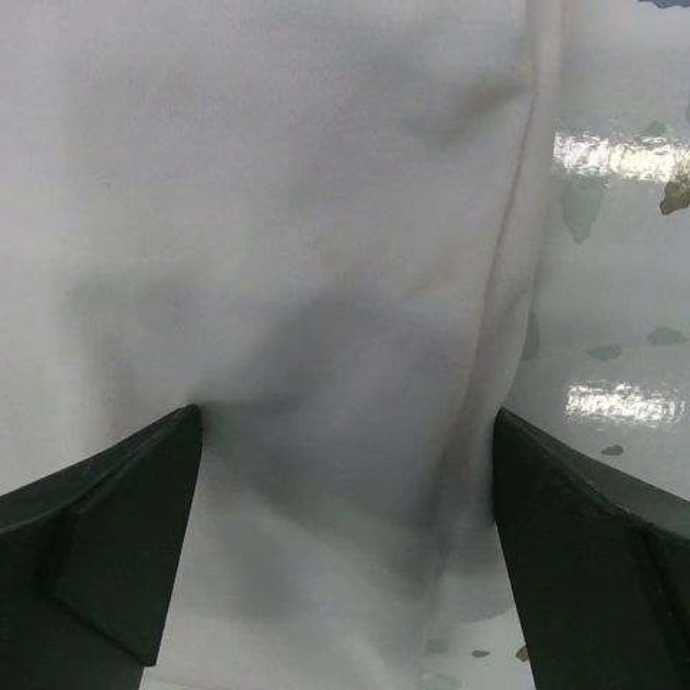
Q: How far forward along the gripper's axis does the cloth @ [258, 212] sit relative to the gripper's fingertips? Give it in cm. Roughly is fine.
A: Roughly 3cm ahead of the tips.
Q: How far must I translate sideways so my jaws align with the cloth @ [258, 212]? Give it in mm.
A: Maybe 19mm to the left.
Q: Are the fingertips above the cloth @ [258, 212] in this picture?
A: No.
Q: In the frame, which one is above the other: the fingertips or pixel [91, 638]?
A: The fingertips appear above pixel [91, 638] in the frame.
